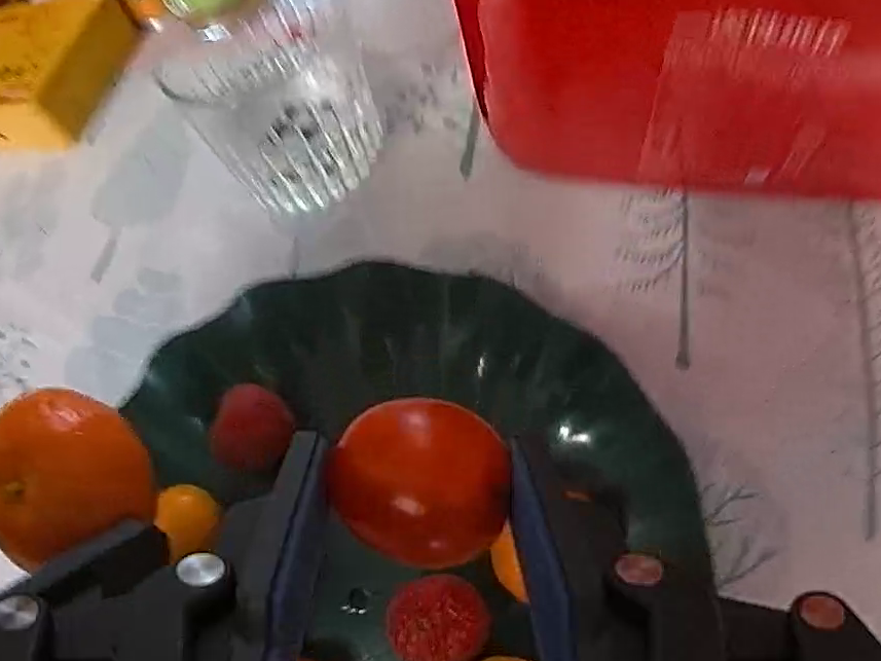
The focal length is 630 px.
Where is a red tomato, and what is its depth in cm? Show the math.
Position in the image: (416, 471)
Edges: (339, 439), (504, 521)
Span in pixels = √((504 - 339)² + (521 - 439)²) = 184 px
Physical span ≈ 3.4 cm
Distance from the camera = focal length × physical span / span in pixels = 630 × 3.4 / 184 = 11.6 cm
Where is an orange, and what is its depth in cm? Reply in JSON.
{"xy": [63, 467], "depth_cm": 11.4}
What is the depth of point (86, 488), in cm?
11.5
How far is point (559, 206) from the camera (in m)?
0.27
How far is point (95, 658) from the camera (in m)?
0.06
